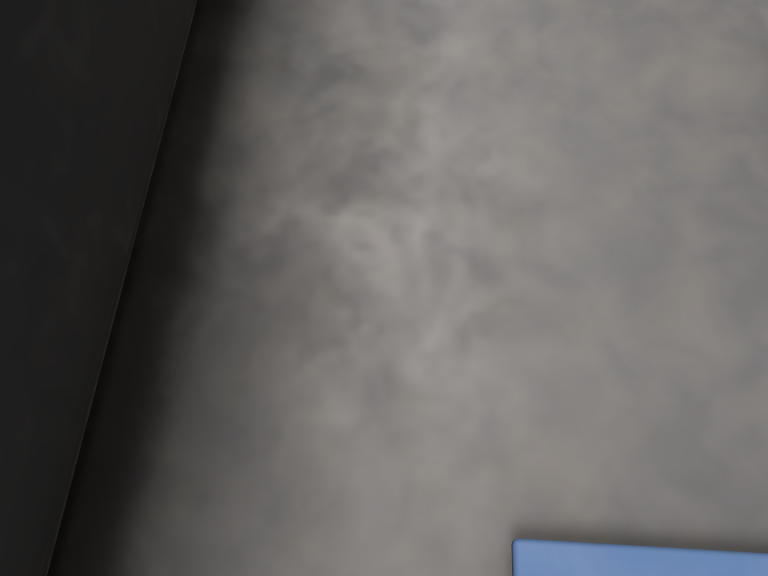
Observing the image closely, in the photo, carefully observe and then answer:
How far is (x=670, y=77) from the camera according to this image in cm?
39.7

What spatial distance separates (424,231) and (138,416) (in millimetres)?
188

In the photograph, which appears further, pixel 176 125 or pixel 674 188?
pixel 176 125

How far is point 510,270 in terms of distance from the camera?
0.343m

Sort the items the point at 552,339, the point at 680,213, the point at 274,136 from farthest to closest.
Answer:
the point at 274,136, the point at 680,213, the point at 552,339

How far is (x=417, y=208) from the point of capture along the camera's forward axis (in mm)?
362

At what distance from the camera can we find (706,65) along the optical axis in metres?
0.401

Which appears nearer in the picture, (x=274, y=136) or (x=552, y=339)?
(x=552, y=339)

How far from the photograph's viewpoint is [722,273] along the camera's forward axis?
0.337 m

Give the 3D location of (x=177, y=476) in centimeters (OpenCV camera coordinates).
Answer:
(-10.4, 9.5, 30.2)

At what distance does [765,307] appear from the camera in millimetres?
328

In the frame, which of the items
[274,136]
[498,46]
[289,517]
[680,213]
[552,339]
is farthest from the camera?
[498,46]

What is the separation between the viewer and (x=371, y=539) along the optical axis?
28.6 centimetres

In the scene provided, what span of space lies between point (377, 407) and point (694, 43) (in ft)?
1.081

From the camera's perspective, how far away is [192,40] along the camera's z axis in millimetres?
427

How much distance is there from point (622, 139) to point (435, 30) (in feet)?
0.496

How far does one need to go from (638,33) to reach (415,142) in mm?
180

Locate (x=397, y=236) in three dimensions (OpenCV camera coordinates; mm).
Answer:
(8, -31, 355)

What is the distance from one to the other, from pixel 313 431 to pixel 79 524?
12.2 cm

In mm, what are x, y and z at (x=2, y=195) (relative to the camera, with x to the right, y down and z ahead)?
(-149, -36, 233)

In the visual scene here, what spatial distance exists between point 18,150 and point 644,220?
0.322 metres

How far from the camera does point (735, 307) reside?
12.94 inches

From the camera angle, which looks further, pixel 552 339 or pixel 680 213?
pixel 680 213
